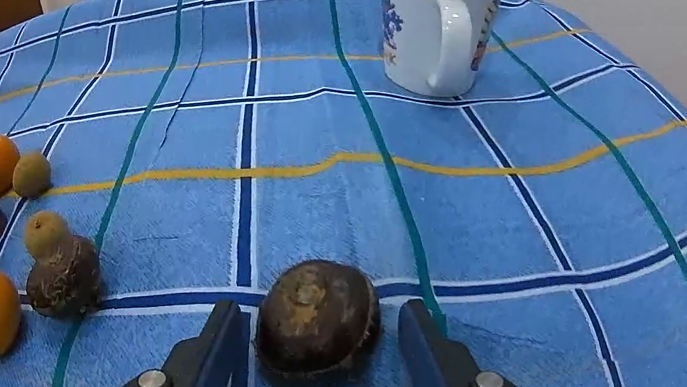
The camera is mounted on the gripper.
Q: Would you say the white mug or the dark fruit at x=318, y=325 is farther from the camera?
A: The white mug is farther.
Q: Is the breadth of the dark fruit at x=318, y=325 smaller than 3 in? True or false?
A: true
Q: Quick check: how far is the dark fruit at x=318, y=325 from the white mug at x=439, y=5?
A: Roughly 8.1 in.
